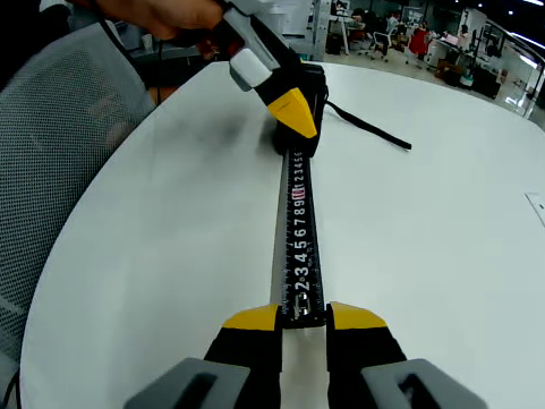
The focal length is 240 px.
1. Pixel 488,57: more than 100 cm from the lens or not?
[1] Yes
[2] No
1
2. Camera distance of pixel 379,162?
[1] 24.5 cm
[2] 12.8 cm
1
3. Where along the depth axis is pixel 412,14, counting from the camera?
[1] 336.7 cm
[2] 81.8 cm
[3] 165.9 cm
1
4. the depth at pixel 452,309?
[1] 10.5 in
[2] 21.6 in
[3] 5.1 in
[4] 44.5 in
3
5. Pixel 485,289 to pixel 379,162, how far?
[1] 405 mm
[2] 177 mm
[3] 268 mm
2
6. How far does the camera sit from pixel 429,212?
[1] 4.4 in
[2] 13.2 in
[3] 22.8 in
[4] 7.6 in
4
